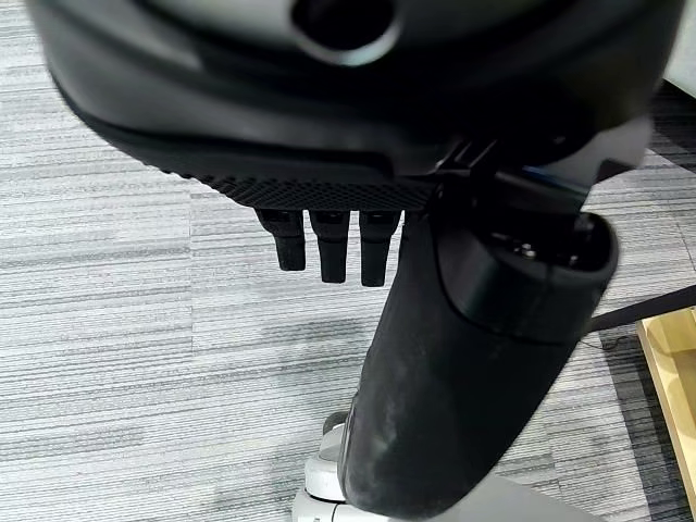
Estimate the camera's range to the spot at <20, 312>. 50.6 centimeters
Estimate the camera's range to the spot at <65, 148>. 57.1 centimeters
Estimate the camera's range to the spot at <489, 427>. 7.7 centimeters
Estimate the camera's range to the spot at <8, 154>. 56.2 centimeters
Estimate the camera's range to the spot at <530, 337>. 6.3 centimeters
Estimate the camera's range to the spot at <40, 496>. 45.3 centimeters
